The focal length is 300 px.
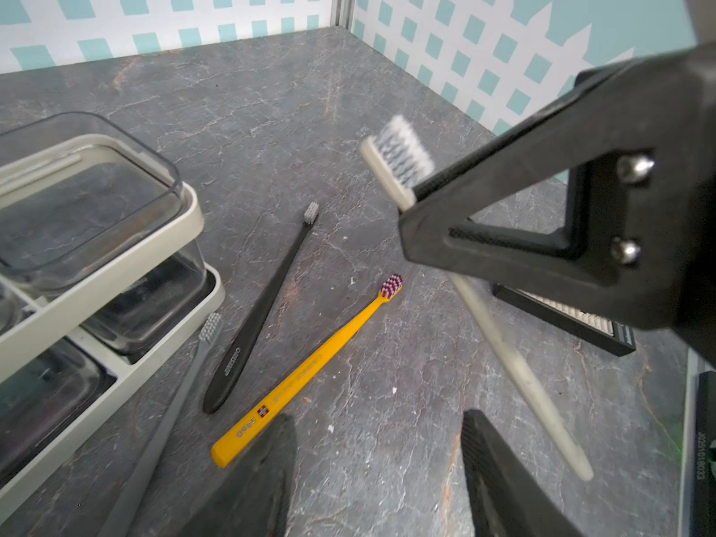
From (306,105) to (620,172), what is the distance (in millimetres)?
414

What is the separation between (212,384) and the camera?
0.676 ft

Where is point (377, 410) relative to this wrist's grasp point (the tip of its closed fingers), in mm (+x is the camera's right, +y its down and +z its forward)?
(9, 49, 125)

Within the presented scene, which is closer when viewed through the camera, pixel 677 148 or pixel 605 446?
pixel 677 148

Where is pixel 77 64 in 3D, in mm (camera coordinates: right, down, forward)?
(-321, -220, 361)

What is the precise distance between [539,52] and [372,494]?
1.840ft

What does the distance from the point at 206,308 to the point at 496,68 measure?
1.770 feet

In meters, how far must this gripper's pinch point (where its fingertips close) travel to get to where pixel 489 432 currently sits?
0.034

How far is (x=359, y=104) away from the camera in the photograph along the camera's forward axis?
1.453 ft

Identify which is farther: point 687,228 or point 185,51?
point 185,51

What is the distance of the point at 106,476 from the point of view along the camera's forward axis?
0.178 m

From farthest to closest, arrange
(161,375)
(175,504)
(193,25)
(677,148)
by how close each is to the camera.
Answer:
(193,25), (161,375), (175,504), (677,148)

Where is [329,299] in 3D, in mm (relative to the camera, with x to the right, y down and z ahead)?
(-23, 25, 263)

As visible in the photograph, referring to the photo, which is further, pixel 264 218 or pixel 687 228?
pixel 264 218

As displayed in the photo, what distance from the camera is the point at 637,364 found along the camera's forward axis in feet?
0.947

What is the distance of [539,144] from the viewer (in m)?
0.072

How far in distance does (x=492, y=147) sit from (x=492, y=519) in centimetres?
9.5

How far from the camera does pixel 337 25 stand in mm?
617

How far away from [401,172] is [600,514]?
281mm

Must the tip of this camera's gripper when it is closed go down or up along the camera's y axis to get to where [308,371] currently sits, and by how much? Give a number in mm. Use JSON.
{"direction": "down", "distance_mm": 20}

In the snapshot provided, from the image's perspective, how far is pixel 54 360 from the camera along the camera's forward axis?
0.603 feet

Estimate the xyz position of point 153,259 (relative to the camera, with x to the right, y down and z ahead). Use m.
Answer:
(-0.101, -0.004, 0.156)

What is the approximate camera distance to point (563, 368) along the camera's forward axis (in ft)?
0.885

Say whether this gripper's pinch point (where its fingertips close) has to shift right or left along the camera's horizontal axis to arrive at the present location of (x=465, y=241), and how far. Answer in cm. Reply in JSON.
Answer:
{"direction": "right", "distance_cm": 2.9}

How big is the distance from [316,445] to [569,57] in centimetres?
55.2

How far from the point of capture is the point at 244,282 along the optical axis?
25.6 cm

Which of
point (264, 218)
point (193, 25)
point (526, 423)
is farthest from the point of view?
point (193, 25)
